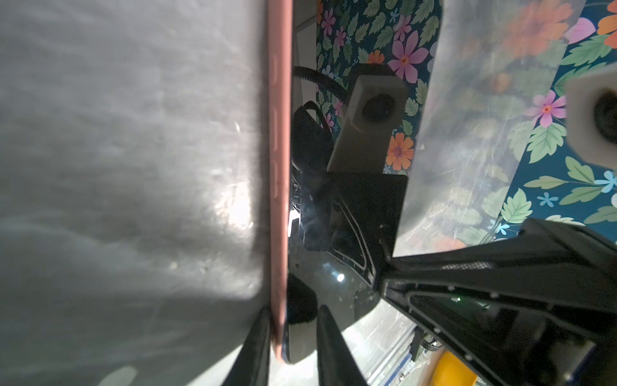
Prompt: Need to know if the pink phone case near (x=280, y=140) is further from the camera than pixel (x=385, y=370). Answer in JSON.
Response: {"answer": false}

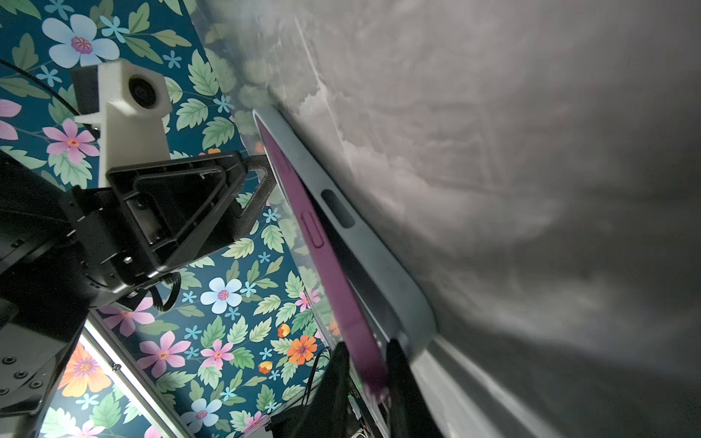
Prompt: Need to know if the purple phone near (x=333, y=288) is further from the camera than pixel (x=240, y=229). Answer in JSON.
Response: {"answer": false}

